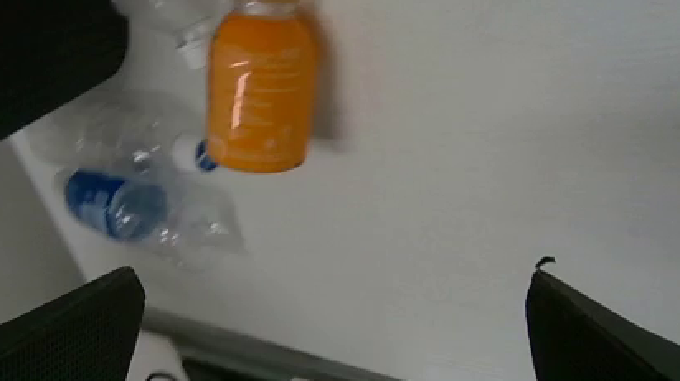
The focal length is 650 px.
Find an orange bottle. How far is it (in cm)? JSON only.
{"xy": [263, 53], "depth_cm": 37.0}
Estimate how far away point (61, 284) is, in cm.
89.1
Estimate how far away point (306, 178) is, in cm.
46.8
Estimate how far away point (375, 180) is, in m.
0.428
